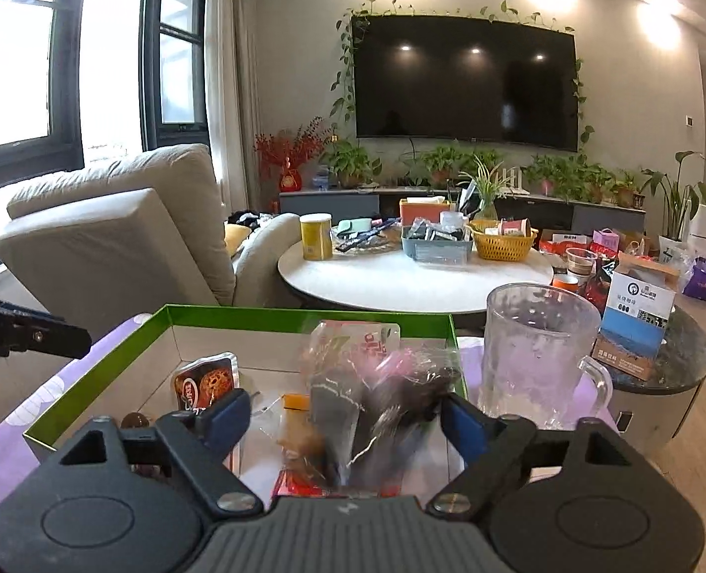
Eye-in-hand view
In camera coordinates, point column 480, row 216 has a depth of 115.2 centimeters.
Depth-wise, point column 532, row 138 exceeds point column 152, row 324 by 185.7 centimeters.
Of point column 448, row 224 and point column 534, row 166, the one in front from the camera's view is point column 448, row 224.
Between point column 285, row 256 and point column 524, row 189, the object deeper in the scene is point column 524, row 189.
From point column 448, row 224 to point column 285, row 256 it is 47.3 centimeters.
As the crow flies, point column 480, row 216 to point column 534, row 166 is 149.8 centimeters.
